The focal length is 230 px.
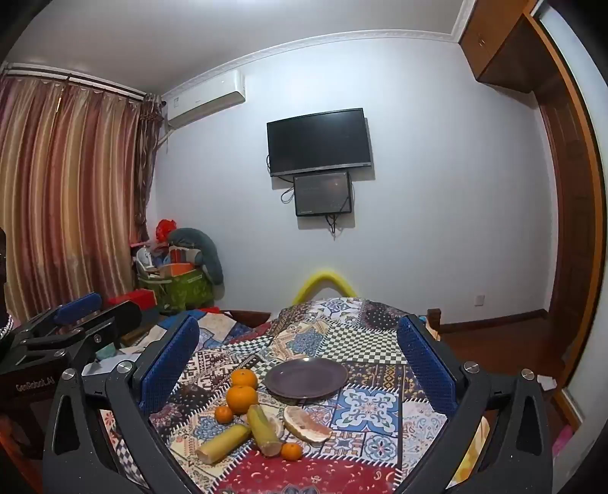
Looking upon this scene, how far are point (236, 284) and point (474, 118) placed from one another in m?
2.387

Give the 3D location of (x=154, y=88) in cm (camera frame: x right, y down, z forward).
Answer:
(-148.6, -171.7, 167.5)

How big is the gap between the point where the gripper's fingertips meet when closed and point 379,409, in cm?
39.0

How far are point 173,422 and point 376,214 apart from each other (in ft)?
5.158

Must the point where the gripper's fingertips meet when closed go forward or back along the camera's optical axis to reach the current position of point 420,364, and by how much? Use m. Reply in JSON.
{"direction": "back", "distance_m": 0.043}

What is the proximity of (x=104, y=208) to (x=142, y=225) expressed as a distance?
0.501m

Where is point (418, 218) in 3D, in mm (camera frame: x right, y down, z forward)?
(844, -232, 1461)

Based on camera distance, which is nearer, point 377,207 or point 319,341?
point 319,341

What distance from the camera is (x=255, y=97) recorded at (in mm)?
1641

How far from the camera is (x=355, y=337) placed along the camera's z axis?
69.6 cm

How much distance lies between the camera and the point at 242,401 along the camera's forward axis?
38.1 centimetres

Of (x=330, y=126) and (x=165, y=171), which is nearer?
(x=330, y=126)

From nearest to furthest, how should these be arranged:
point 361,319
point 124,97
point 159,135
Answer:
point 361,319, point 124,97, point 159,135

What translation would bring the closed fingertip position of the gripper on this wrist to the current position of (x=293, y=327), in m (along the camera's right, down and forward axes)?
(-0.012, 0.220, 0.644)

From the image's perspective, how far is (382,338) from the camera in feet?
2.175

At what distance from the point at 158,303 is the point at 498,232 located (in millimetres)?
2711

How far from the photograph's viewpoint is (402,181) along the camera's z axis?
4.763ft

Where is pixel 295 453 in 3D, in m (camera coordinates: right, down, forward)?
(-0.001, 0.306, 0.260)

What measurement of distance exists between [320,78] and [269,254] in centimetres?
147.1

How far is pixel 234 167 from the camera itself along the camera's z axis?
70.28 inches

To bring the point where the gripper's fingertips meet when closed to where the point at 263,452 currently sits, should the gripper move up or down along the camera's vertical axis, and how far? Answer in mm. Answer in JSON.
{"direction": "down", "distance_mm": 272}

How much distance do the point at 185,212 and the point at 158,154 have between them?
2.588ft

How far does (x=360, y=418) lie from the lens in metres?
0.344

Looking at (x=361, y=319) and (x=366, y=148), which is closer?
(x=361, y=319)

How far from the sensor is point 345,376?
1.568 feet

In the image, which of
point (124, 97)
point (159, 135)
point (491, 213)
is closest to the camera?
point (491, 213)

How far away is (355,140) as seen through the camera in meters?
1.430
